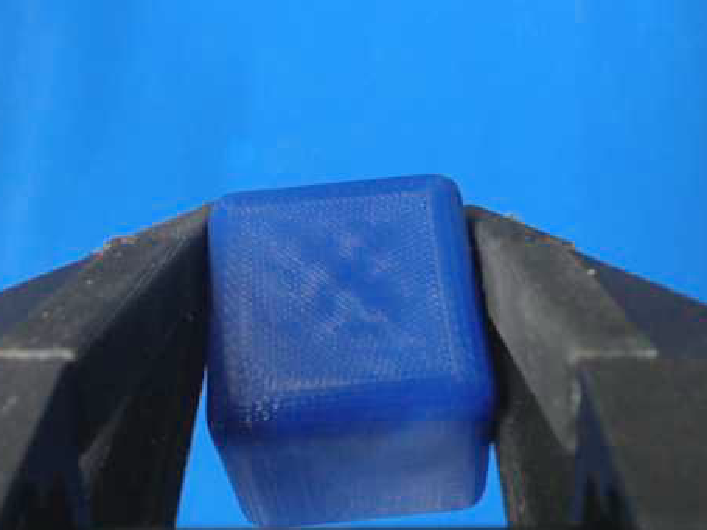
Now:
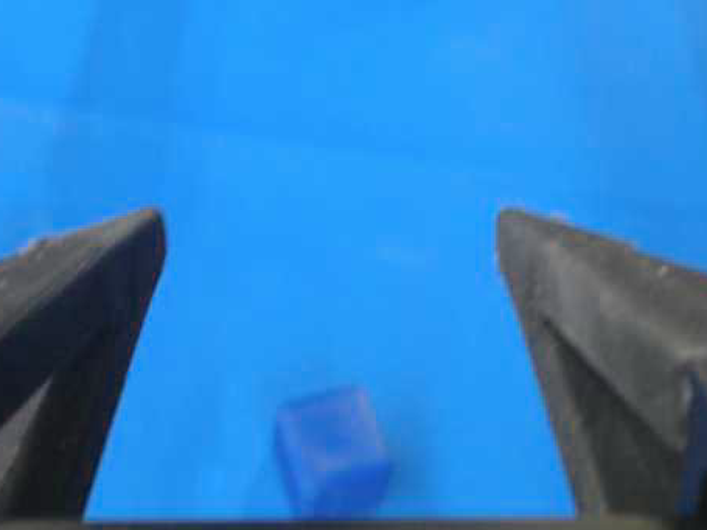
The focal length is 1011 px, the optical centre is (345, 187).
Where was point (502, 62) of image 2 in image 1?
out of view
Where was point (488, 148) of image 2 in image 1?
out of view
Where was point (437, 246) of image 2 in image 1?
out of view
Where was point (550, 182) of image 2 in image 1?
out of view
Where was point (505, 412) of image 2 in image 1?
[580, 123]
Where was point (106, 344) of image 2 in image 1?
on the gripper
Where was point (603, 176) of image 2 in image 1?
out of view
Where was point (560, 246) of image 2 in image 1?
on the gripper
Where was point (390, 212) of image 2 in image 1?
out of view
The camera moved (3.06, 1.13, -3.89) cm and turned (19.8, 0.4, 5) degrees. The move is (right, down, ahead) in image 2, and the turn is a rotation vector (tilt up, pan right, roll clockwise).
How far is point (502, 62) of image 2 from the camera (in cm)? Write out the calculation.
Same point in image 1: out of view, so can't triangulate
Depth by eye ~ 62.9 cm
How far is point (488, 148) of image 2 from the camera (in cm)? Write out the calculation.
Same point in image 1: out of view, so can't triangulate
Depth by eye ~ 58.2 cm
